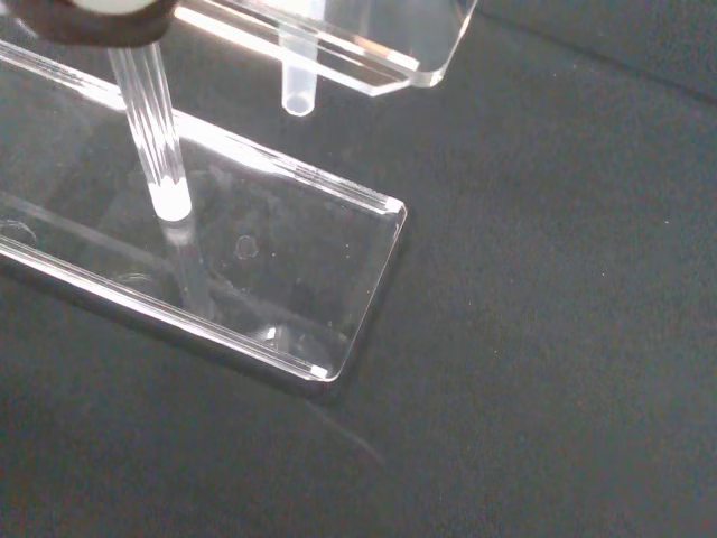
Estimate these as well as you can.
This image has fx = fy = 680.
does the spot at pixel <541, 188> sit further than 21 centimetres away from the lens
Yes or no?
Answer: yes
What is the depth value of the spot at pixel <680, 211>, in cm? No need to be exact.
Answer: 35 centimetres
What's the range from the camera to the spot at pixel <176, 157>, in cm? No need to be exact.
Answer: 27 centimetres
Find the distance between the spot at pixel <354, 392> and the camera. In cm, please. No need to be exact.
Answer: 29 centimetres
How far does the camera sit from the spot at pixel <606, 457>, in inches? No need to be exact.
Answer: 12 inches
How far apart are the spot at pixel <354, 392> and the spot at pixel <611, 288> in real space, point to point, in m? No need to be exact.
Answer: 0.14 metres
